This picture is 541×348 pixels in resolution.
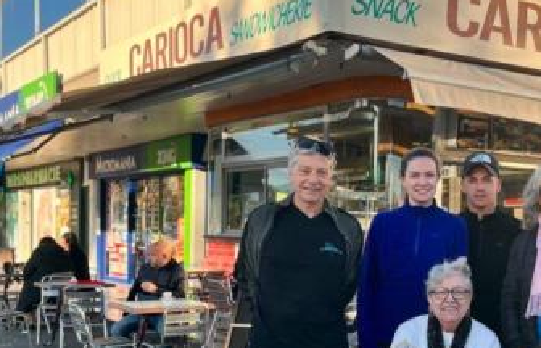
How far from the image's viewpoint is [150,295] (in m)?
7.20

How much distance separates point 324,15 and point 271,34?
869 mm

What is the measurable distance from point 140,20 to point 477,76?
18.3 feet

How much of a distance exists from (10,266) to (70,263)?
1383mm

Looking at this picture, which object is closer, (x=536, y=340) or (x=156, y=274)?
(x=536, y=340)

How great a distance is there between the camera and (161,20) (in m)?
9.95

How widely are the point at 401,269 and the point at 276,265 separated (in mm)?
573

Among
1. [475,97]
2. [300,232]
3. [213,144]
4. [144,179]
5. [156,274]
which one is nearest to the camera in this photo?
[300,232]

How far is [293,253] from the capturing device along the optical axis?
10.2 feet

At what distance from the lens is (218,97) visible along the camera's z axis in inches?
385

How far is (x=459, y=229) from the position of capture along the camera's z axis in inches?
128

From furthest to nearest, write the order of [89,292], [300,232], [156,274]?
[89,292] > [156,274] > [300,232]

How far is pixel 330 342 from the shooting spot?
311 centimetres

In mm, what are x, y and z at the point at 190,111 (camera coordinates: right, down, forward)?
(-1130, -890, 11030)

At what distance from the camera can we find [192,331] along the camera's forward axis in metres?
6.48

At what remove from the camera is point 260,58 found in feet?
26.3

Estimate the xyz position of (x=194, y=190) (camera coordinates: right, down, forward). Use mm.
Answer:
(-1241, 293, 12491)

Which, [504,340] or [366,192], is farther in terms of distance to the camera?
[366,192]

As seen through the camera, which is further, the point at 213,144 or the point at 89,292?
the point at 213,144

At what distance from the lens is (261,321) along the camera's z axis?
315 centimetres

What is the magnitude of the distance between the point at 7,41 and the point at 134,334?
1289 cm

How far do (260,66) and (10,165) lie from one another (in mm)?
15992

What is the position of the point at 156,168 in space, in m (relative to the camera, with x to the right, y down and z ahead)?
(-2.05, -0.09, 13.98)
